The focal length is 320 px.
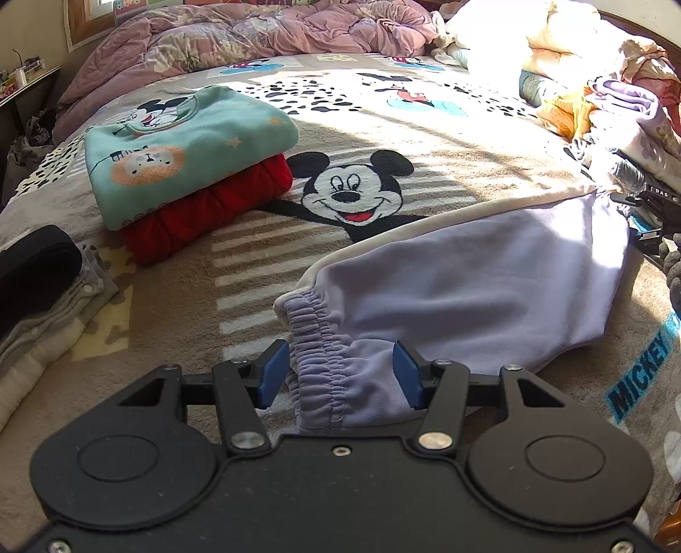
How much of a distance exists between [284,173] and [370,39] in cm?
116.7

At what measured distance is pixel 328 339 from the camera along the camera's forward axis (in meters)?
0.184

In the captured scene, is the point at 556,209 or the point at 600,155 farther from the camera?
the point at 600,155

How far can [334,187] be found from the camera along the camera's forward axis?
0.361m

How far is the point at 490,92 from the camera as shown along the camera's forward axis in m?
0.817

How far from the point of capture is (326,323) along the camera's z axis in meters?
0.190

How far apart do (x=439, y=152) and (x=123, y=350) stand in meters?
0.472

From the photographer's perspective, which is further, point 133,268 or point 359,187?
point 359,187

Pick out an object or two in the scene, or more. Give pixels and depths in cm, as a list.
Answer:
- lilac trousers (468,281): 25.5 cm
- bed blanket (383,128): 49.6 cm

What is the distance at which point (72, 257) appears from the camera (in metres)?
0.205

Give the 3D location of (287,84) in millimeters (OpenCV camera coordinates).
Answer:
(-139, -479, 694)

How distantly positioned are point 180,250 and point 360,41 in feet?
4.167

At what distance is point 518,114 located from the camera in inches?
27.15

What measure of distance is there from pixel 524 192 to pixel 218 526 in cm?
48.4

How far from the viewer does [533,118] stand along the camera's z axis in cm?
68.7

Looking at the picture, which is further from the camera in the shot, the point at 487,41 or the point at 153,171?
the point at 487,41

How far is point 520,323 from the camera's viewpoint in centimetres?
22.7

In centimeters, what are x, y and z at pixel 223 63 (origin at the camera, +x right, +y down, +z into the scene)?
(-44.1, -78.2, 93.0)
